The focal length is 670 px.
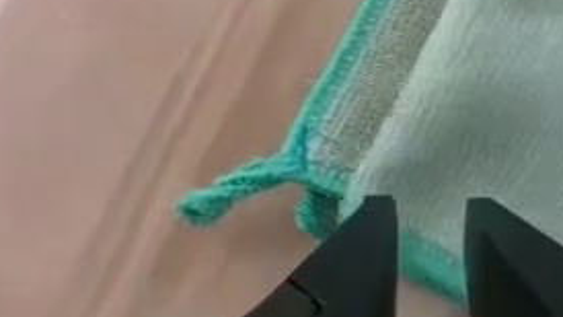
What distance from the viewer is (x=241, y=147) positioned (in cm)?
16.2

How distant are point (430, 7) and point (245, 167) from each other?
0.057 metres

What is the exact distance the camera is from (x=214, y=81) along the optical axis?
0.162 meters

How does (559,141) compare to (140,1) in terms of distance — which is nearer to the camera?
(559,141)

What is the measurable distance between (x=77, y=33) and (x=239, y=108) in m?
0.042

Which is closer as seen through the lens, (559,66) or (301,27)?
(559,66)

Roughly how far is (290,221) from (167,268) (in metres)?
0.031

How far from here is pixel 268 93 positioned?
0.161 meters

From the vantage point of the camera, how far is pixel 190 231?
0.163m

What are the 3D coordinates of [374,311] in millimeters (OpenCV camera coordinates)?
(10, 15, 68)

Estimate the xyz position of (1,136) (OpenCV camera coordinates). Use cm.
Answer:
(-6.5, -0.6, 16.8)

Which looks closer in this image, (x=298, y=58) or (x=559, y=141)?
(x=559, y=141)

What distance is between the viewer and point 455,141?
0.452 ft

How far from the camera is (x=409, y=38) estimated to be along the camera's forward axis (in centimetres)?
14.7

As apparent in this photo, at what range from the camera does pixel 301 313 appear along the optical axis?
0.067 meters

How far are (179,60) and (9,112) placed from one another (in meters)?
0.042

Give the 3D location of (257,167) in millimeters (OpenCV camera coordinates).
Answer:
(-5, 2, 158)

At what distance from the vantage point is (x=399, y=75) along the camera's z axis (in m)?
0.146

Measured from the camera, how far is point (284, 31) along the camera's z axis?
0.160 meters

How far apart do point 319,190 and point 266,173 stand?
0.042 ft

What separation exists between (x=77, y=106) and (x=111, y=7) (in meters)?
0.025
